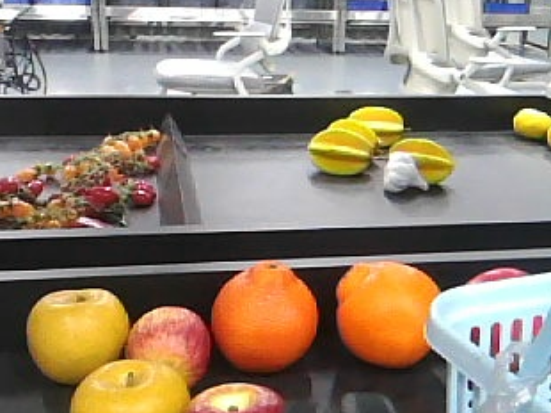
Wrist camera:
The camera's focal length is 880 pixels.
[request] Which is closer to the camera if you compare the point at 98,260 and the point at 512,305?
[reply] The point at 512,305.
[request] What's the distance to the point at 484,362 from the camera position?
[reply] About 45.5 cm.
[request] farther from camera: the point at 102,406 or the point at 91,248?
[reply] The point at 91,248.
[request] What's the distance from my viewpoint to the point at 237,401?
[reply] About 59.1 cm.
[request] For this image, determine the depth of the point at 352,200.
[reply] About 124.3 cm.
